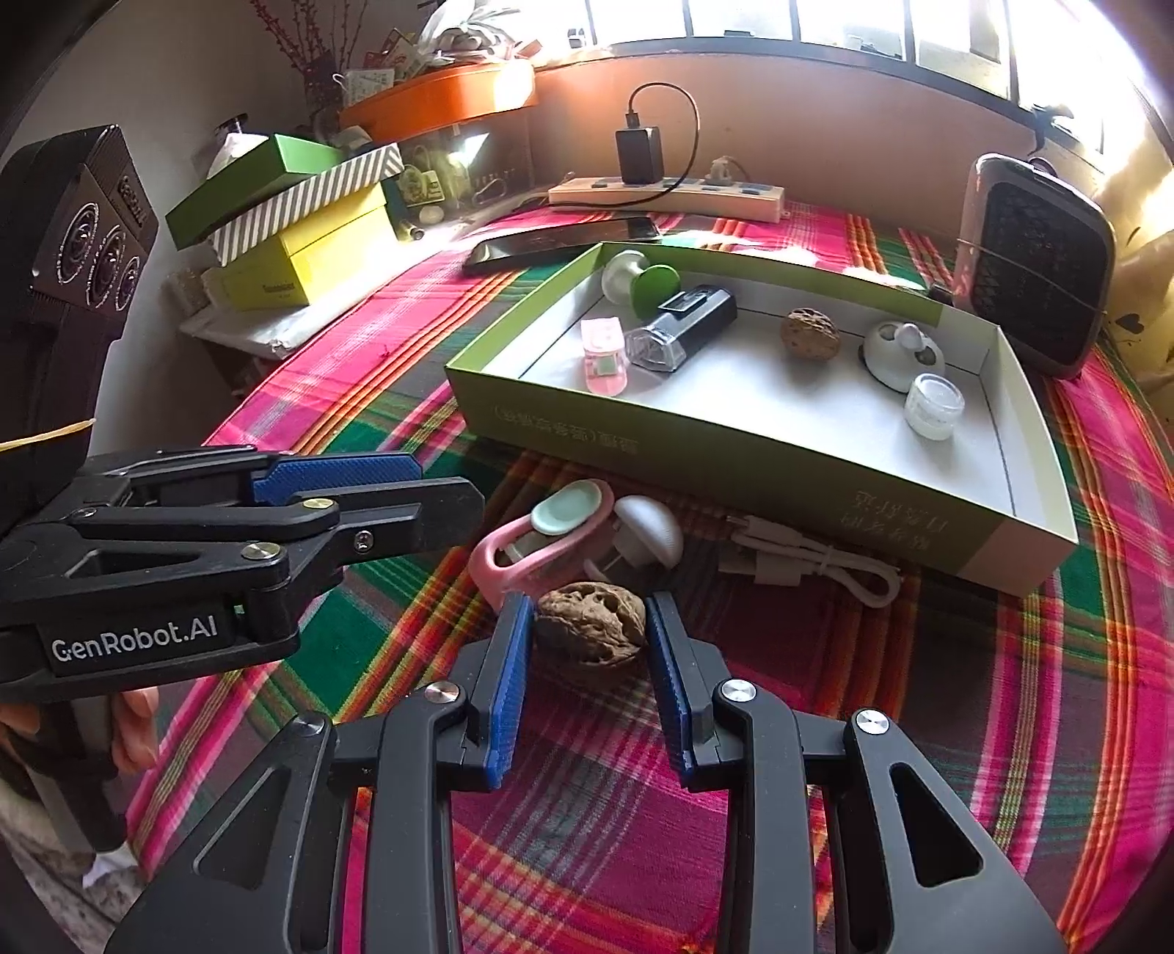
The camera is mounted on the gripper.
Does the brown walnut span less than 50 mm in width?
A. Yes B. No
A
In the picture, would the green-walled box at (734, 448) be moved right or left to get to the pink clip?
A. left B. right
A
Considering only the image's vertical axis, to reach the green-walled box at (734, 448), which way does the brown walnut need to move?
A. up B. down
A
The pink clip at (540, 536) needs to end up where the brown walnut at (591, 622) is; how far left/right, up/down and forward/back should it go by the camera's axes? Measure in mm.
Right: 15 mm, then down: 17 mm, then back: 30 mm.
